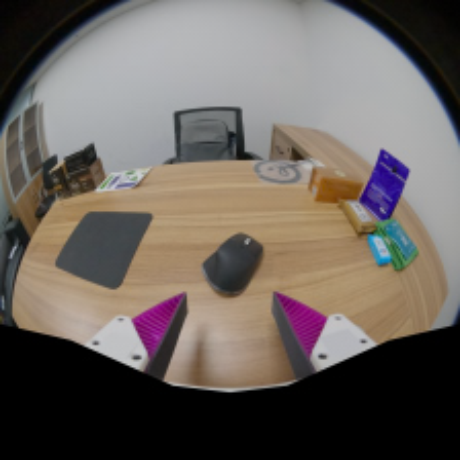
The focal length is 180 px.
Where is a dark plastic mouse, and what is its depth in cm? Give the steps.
Position in the image: (235, 261)
Edge pixels: (218, 247), (250, 279)
Size in the image = sqrt((250 - 218)^2 + (279 - 247)^2) = 45 px
Real size: about 7.0 cm
Distance from the camera = focal length * real size / size in the image = 180 * 7.0 / 45 = 28.0 cm
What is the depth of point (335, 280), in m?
0.28
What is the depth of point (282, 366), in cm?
18.2
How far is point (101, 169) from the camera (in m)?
0.54
